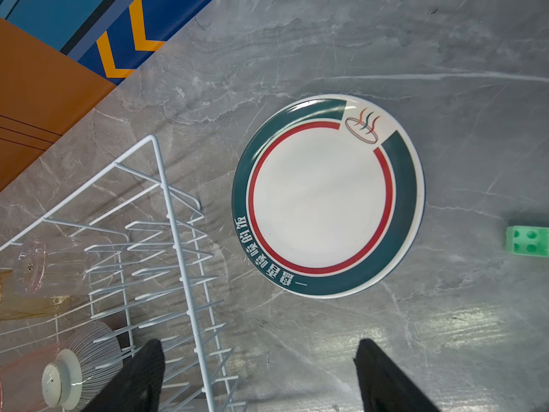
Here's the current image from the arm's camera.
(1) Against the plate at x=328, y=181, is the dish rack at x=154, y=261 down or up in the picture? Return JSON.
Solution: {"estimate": "down"}
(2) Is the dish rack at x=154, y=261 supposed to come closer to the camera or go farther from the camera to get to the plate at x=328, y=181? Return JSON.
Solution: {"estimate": "closer"}
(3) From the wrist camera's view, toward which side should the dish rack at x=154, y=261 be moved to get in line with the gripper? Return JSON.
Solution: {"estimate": "right"}
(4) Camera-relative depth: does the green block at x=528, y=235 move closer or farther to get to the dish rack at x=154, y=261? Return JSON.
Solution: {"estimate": "farther"}
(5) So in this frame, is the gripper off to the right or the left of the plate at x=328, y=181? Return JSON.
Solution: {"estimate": "left"}
